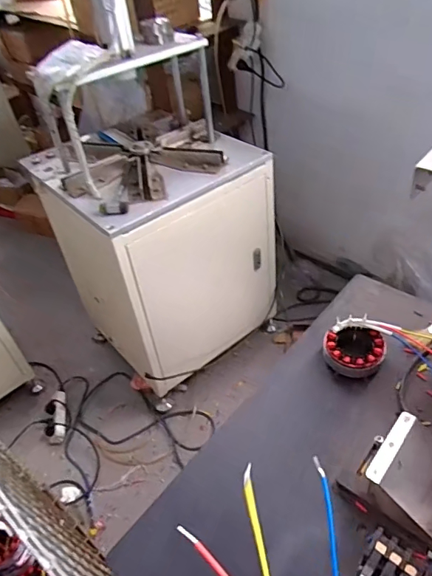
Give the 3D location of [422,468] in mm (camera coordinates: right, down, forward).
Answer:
(234, 205, 515)

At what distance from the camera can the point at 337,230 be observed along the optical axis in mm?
1950

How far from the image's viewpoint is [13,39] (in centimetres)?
225.0

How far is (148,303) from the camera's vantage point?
1.287 meters

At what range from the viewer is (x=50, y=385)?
1.683 meters

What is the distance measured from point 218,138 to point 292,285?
815mm

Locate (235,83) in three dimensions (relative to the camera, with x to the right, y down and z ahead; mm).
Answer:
(77, -816, 1792)

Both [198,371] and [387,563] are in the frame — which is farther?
[198,371]

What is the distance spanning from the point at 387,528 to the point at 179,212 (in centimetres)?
85.7

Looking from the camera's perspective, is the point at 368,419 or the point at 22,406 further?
the point at 22,406

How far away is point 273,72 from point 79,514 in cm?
159.7

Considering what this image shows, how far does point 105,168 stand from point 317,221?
1.031 metres

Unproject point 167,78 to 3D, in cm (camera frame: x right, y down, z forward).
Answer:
(-17.0, -73.3, 158.0)

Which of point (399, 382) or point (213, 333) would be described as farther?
point (213, 333)

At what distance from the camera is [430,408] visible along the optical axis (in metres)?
0.624

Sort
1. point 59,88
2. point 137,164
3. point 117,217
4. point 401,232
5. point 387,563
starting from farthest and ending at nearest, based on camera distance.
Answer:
point 401,232 > point 137,164 > point 117,217 > point 59,88 > point 387,563

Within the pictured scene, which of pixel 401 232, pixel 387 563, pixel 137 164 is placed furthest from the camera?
pixel 401 232

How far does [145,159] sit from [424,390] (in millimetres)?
949

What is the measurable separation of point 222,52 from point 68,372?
4.333ft

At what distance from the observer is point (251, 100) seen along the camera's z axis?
1.752 meters

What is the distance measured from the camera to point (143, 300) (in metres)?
1.269

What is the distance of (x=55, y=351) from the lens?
1820 millimetres

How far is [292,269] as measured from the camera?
207.0 centimetres
